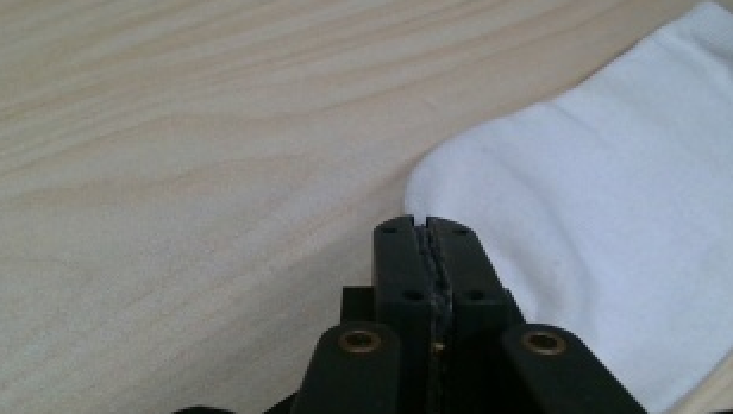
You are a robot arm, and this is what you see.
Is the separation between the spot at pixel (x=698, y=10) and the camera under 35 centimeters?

Yes.

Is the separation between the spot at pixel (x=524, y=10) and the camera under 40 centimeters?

Yes.

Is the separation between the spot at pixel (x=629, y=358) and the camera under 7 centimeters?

No.

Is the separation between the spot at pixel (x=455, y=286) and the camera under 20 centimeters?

Yes.

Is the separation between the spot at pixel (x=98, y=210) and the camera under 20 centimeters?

Yes.

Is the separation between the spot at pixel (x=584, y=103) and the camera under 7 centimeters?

No.

